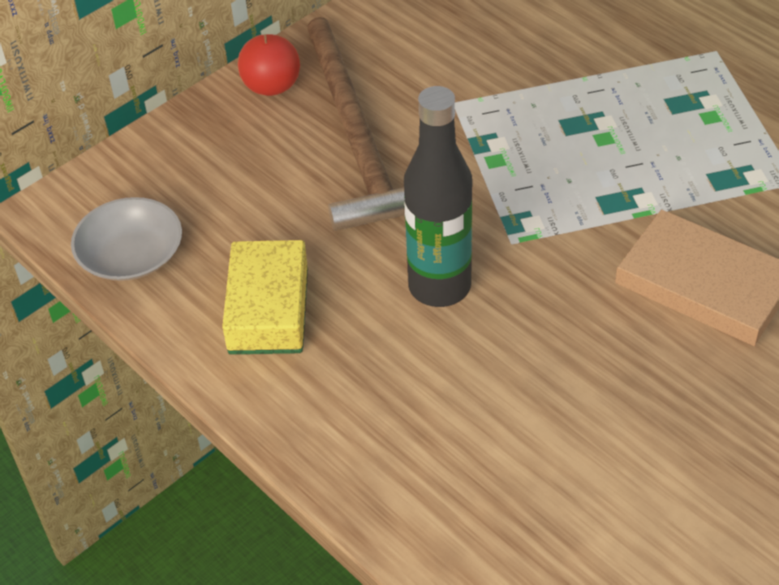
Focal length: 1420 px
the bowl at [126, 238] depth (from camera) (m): 1.38
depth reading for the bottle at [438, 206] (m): 1.22
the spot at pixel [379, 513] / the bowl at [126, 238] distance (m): 0.40
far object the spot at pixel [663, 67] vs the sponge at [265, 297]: spot at pixel [663, 67]
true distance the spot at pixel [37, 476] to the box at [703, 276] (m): 1.10
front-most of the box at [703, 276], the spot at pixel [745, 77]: box at [703, 276]
